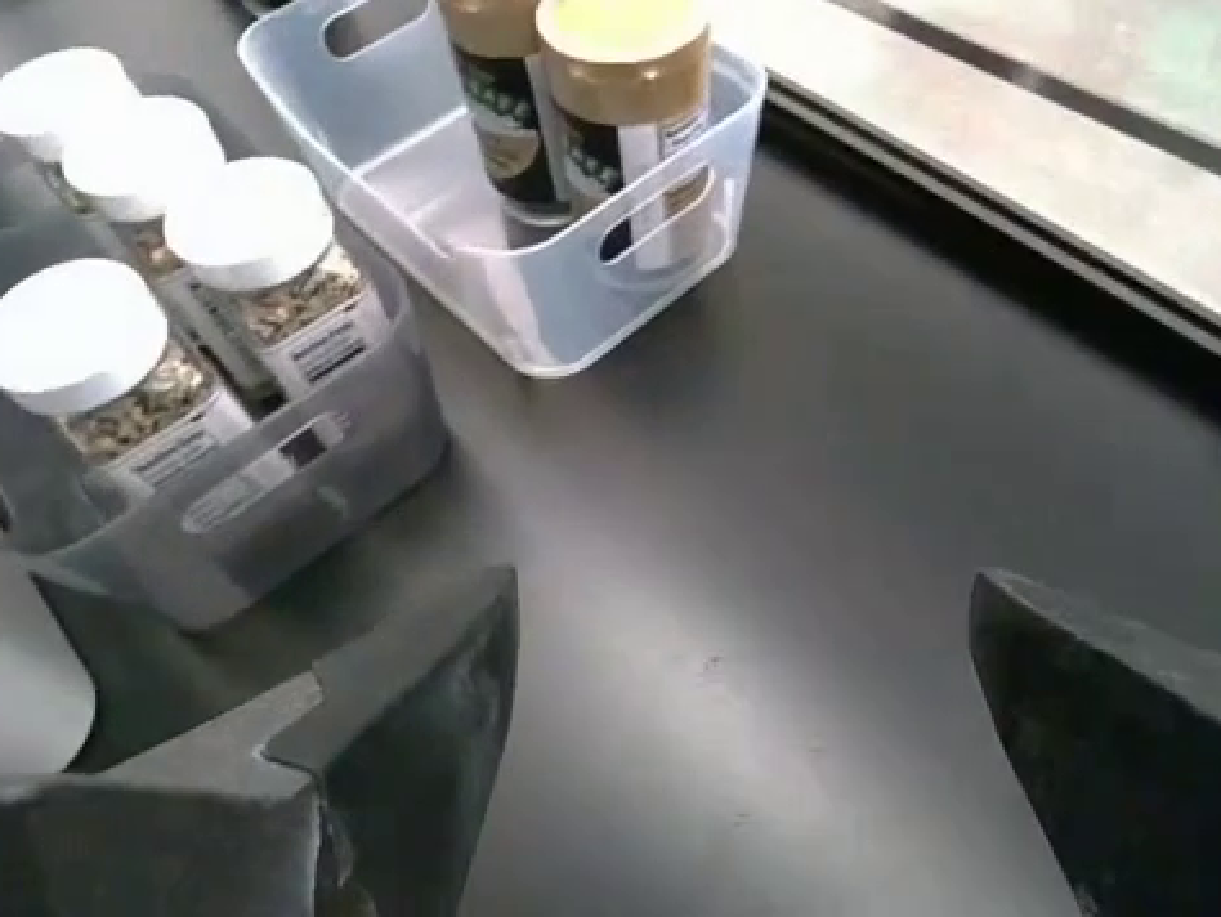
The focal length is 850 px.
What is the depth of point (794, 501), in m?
0.322
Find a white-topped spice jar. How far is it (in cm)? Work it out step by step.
Position in the image: (81, 354)
Endpoints: (24, 279), (179, 475)
Apparent size = √((179 - 24)² + (475 - 279)²) = 250 px
True size ≈ 7.2 cm
Depth = focal length × true size / apparent size = 850 × 7.2 / 250 = 24.5 cm
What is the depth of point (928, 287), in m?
0.376
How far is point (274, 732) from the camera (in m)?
0.064
